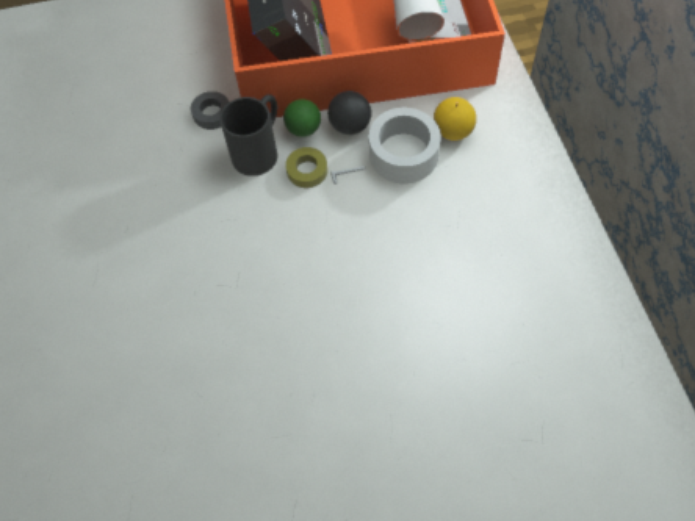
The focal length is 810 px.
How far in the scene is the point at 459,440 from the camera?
1.030m

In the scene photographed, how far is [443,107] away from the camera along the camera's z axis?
3.911 ft

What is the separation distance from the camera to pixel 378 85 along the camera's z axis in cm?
123.2

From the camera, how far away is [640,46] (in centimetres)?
138.4

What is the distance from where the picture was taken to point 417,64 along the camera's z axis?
1203mm

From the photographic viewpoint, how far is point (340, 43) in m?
1.323

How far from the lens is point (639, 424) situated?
1027 millimetres

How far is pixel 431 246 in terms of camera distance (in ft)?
3.783

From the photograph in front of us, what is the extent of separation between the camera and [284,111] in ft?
4.112
